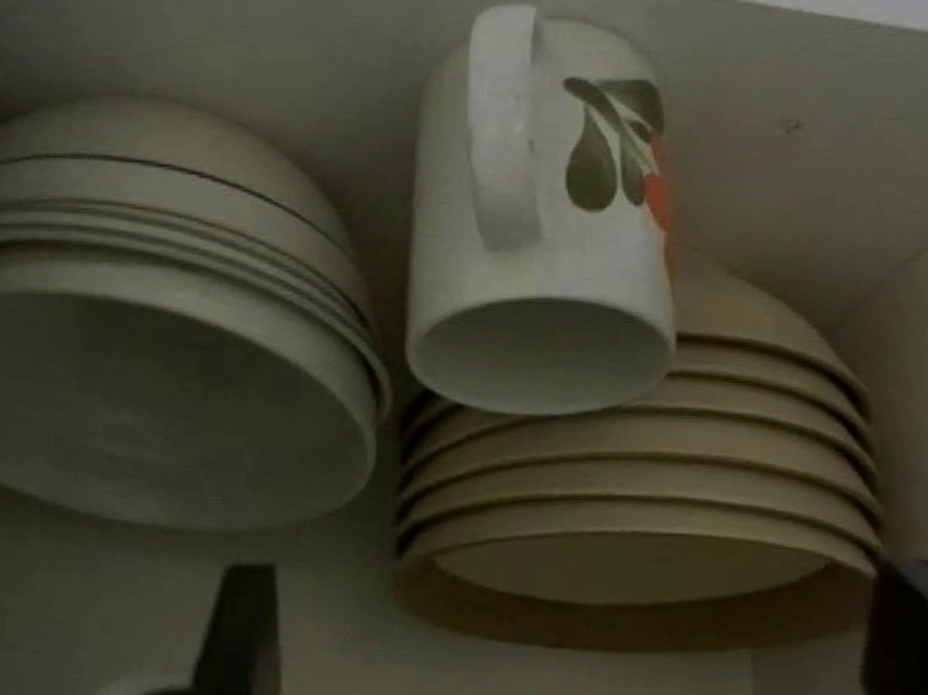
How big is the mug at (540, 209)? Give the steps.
Real size ≈ 12.4 cm
Edges: (540, 18), (540, 415)
Size in pixels = 415 − 18 = 397 px
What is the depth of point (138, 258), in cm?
32.7
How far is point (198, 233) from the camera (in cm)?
33.3
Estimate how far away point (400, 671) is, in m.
0.545
